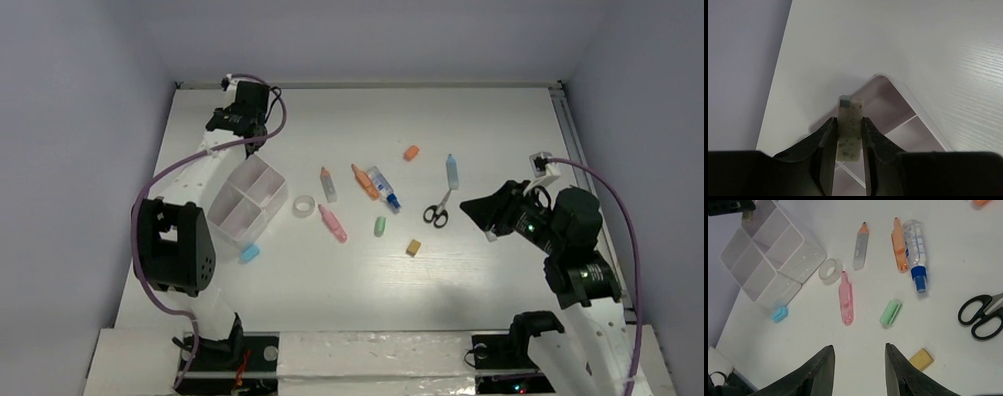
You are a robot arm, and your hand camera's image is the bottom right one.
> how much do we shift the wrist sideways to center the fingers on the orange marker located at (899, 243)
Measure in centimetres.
It's 6.0 centimetres to the right.
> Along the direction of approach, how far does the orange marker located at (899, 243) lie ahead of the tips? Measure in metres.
About 0.299 metres, forward only.
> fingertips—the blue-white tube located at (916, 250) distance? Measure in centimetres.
About 28.6 centimetres from the blue-white tube located at (916, 250).
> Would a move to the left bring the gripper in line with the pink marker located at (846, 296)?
Yes
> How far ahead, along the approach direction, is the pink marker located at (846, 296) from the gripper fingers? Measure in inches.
The pink marker located at (846, 296): 10.1 inches.
